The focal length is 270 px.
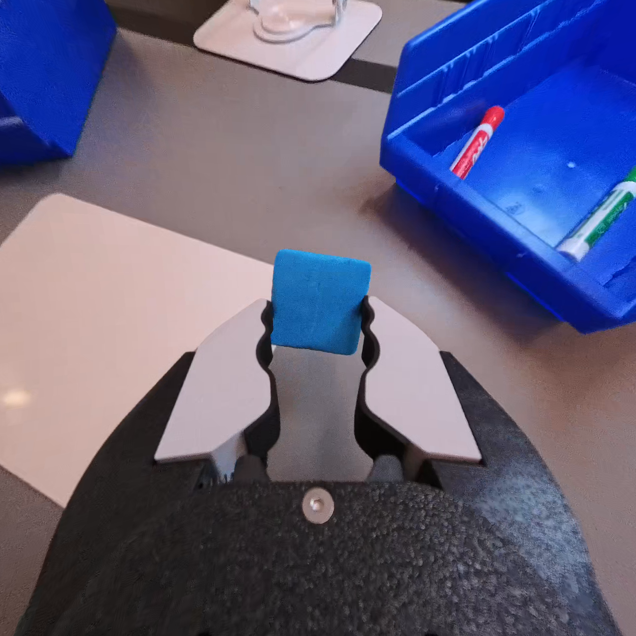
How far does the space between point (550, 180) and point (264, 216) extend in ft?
0.883

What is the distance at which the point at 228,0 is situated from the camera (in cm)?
40.5

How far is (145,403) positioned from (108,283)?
0.242m

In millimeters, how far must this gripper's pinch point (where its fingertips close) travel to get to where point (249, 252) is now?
137

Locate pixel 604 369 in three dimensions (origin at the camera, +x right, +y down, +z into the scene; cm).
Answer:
(20.5, 3.7, 19.1)

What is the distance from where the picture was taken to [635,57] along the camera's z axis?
0.264m

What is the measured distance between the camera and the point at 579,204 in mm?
235

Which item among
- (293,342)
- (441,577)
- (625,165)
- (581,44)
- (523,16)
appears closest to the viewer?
(441,577)

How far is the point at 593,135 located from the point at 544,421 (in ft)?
0.923

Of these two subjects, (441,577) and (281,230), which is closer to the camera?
(441,577)

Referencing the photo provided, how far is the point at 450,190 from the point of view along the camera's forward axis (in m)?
0.194

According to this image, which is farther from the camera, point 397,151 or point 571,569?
point 397,151

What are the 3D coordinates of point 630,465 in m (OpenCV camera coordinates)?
(0.199, 0.094, 0.170)

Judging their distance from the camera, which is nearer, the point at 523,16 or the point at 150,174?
the point at 523,16

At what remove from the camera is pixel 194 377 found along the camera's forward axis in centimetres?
8.2

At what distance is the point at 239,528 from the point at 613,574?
0.240 m

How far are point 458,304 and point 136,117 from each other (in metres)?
0.433

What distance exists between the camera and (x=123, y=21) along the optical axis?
41.3cm

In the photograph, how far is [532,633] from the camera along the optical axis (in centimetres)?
3.6

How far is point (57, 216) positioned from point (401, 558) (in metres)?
0.413

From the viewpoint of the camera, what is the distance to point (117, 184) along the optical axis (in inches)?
11.72

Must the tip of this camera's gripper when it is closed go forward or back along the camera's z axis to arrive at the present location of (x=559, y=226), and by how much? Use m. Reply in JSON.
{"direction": "forward", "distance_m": 0.085}

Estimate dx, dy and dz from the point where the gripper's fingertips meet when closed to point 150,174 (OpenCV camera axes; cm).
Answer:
(-18.7, -15.2, 15.4)

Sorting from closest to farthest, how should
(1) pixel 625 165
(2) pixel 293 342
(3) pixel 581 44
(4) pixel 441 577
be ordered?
(4) pixel 441 577, (2) pixel 293 342, (1) pixel 625 165, (3) pixel 581 44

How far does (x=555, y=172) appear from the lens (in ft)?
0.814

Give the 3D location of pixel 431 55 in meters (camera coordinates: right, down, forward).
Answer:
(0.079, -0.182, 0.185)

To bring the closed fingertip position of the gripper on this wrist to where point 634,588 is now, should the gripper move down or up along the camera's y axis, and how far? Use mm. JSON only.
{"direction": "down", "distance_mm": 161}
